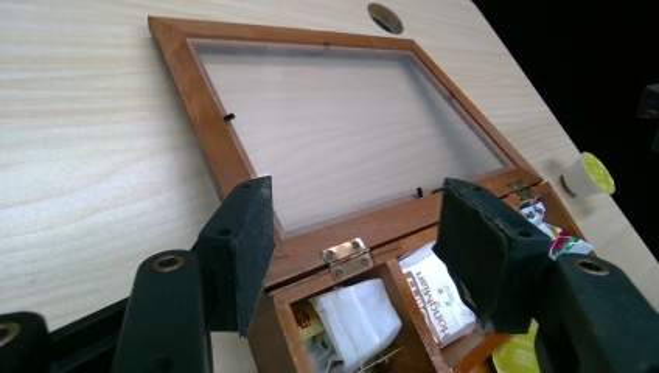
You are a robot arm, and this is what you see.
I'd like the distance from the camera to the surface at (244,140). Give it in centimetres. 22.4 centimetres
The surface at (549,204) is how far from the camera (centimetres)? 27.8 centimetres
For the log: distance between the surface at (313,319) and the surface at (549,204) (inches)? 9.1 inches
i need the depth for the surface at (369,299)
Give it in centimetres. 16.4 centimetres
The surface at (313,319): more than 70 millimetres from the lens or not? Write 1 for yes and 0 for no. 1
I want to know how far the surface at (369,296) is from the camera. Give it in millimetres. 165 millimetres
